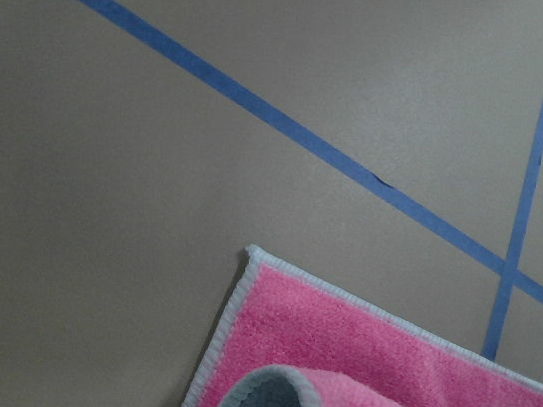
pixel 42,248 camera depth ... 188 mm
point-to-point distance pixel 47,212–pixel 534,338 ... 265 mm
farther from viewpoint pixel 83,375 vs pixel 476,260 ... pixel 476,260
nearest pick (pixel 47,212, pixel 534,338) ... pixel 47,212
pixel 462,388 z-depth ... 235 mm
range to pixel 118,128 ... 208 mm
